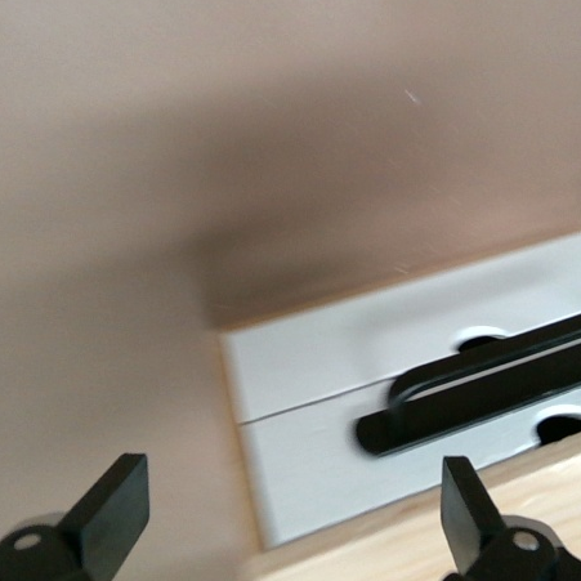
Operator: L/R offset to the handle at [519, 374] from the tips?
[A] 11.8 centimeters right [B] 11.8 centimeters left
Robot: A
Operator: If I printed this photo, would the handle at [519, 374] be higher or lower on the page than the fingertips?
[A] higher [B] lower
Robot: A
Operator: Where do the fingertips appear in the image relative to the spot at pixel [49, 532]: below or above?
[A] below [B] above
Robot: B
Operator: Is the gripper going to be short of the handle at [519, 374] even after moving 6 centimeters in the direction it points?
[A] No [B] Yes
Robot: B
